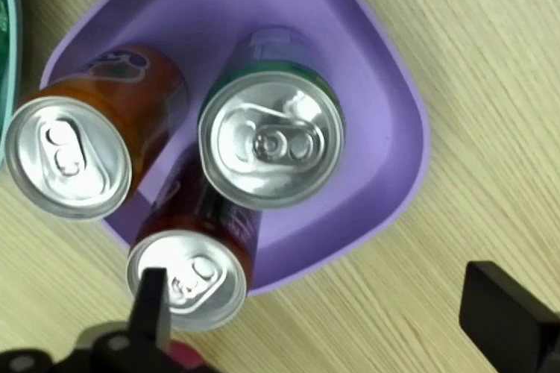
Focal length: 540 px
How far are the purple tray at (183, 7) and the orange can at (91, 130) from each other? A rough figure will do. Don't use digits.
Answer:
Eleven centimetres
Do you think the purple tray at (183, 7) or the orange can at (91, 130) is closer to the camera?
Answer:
The orange can
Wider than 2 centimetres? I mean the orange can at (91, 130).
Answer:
Yep
